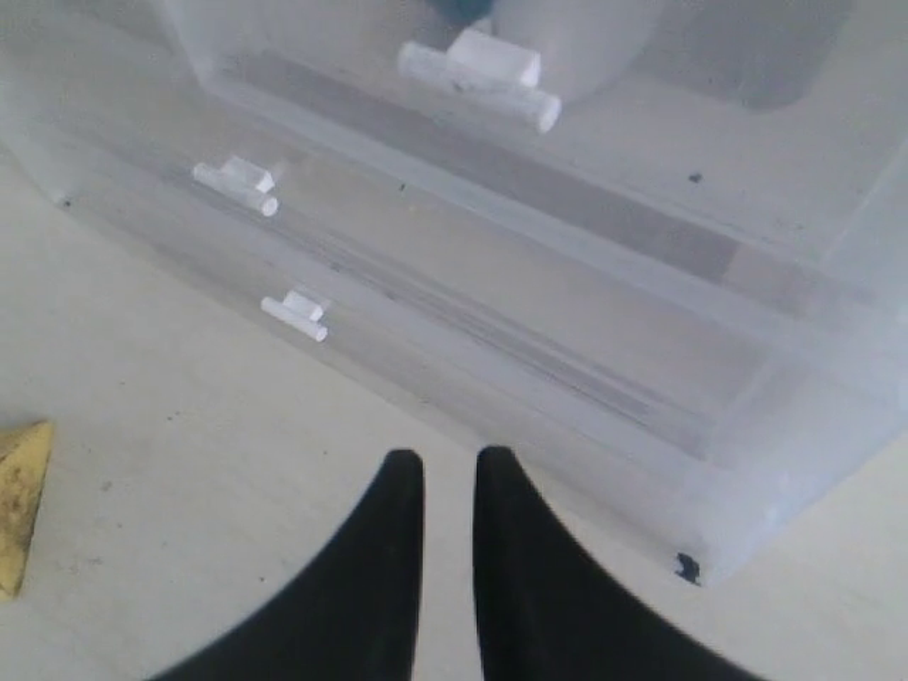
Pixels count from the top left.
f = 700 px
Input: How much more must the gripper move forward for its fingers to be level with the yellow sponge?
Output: I'd say 13.9 centimetres.
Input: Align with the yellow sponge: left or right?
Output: Going by the photo, left.
